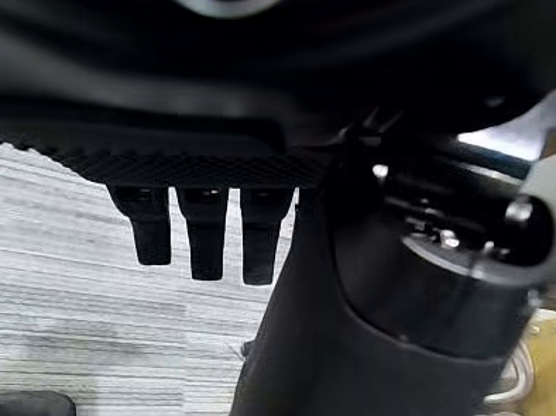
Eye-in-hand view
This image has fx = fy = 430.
> Next: the spot at pixel (137, 168) or the spot at pixel (240, 0), which is closer to the camera?
spot at pixel (240, 0)
> How far does the spot at pixel (137, 168) sit from the spot at pixel (240, 0), in centimeters?
4.0
> How far does the camera sit from the spot at pixel (47, 340), in centimeters?
51.5
> What's the depth of the spot at pixel (464, 329) in this frame, in centimeters?
5.3
> I'd like the distance from the camera to the spot at pixel (48, 350). [centimeters]
51.3
> Distance of the spot at pixel (198, 412) from the lens, in centimeters?
58.7
